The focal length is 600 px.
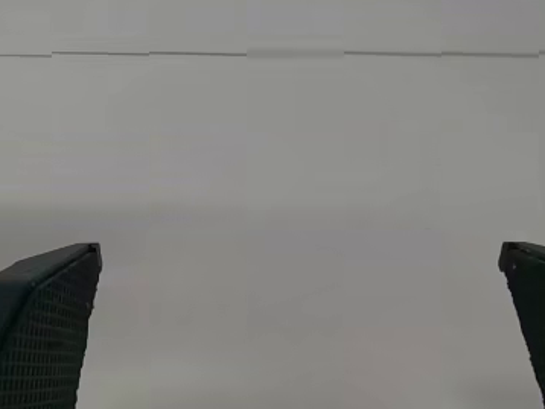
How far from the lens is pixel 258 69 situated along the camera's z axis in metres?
0.33

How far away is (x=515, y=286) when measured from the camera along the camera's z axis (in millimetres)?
100

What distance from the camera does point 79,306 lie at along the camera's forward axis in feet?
0.30

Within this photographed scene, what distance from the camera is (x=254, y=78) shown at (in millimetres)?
321

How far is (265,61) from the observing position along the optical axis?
0.34m

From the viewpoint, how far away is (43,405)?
2.90 inches

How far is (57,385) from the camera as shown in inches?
3.12

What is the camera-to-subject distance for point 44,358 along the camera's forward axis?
0.244 feet

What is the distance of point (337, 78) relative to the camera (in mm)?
320
